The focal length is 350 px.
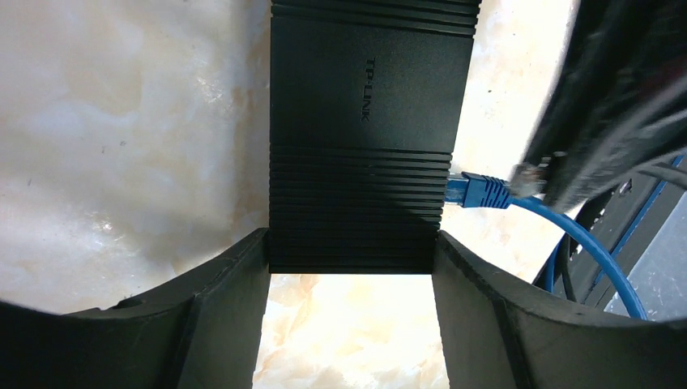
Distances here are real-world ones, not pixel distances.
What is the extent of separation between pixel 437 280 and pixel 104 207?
12.5 cm

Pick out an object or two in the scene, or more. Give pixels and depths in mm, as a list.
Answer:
- blue plug [479, 190]: 138 mm
- black TP-LINK switch [369, 138]: 119 mm

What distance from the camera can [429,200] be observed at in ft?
0.422

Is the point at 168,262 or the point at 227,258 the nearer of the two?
the point at 227,258

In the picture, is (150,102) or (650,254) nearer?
(150,102)

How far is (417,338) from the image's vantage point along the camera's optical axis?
0.238 metres

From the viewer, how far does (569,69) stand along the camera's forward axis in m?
0.098

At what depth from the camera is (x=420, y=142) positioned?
0.121 meters

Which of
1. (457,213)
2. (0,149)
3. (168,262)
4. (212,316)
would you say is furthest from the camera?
(457,213)

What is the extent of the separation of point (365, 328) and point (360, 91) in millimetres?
150

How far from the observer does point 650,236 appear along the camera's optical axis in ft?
1.152

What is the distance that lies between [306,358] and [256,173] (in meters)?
0.114

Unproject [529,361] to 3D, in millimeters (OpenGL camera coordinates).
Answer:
(34, -31, -65)

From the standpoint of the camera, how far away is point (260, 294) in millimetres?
127

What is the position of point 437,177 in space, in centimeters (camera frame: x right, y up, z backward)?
(3.2, 0.6, -12.6)

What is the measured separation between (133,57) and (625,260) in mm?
431

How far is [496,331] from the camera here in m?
0.079

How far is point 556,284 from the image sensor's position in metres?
0.300
